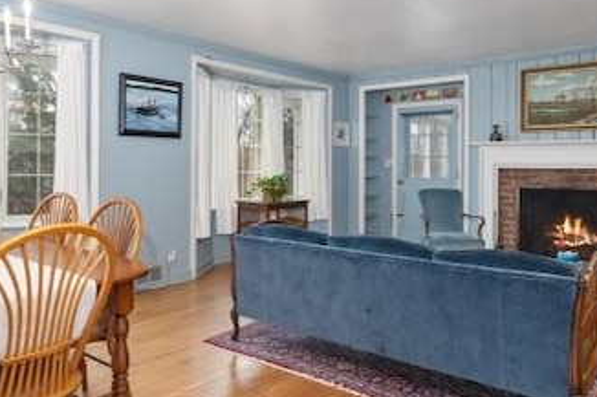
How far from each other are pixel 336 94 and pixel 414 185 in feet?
5.14

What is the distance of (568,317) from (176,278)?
3.46 meters

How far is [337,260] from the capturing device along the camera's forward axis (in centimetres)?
276

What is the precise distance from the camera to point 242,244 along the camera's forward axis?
3211 mm

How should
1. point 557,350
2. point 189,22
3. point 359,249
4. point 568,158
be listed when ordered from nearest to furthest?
point 557,350, point 359,249, point 189,22, point 568,158

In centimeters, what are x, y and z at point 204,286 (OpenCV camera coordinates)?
(-86, 78, 475)

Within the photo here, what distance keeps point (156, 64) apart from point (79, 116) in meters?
0.89

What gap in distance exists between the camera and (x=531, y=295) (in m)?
2.20

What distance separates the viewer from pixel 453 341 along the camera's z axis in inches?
96.5

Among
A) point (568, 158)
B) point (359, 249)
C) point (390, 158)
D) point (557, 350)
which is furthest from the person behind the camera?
point (390, 158)

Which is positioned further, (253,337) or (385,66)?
(385,66)

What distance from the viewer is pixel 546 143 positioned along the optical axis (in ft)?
18.0

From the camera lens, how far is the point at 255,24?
4.31 metres

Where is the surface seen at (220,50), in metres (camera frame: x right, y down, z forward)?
(-0.78, -1.49, 5.10)

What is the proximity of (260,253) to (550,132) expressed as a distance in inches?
152

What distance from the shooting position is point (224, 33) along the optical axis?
181 inches

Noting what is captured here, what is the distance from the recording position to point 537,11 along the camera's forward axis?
157 inches

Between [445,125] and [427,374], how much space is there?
14.2 feet

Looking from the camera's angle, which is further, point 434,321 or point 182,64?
point 182,64

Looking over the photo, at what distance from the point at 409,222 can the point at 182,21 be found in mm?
4082

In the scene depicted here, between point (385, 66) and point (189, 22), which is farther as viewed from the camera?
point (385, 66)

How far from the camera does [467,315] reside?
239cm

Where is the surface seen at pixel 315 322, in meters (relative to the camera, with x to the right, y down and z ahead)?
(0.09, 0.67, 2.93)
